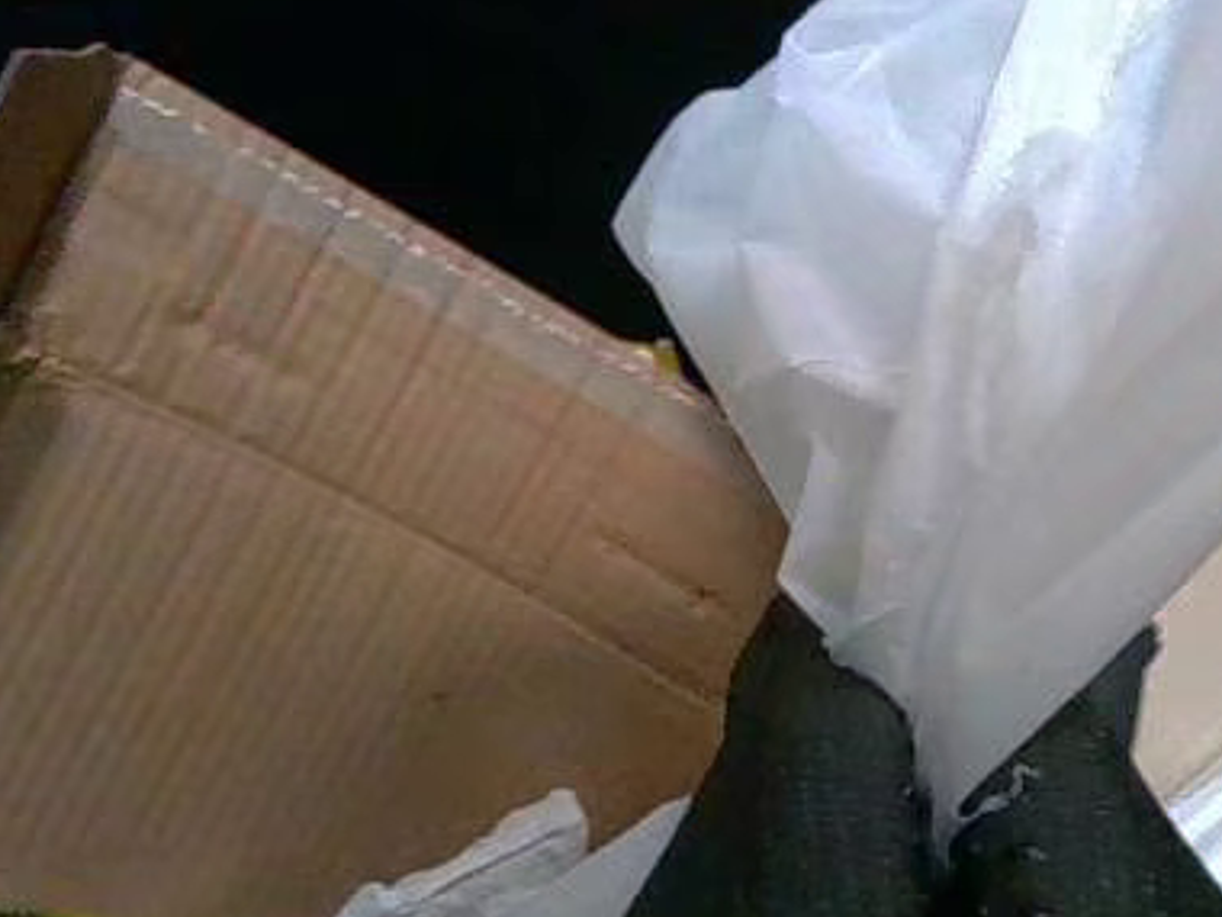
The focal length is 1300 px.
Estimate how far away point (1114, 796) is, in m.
0.07
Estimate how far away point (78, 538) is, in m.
0.23
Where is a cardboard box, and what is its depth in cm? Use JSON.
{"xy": [239, 545], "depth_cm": 23.2}
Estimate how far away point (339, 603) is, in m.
0.24
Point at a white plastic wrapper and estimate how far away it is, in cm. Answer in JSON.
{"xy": [1104, 181], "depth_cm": 7.8}
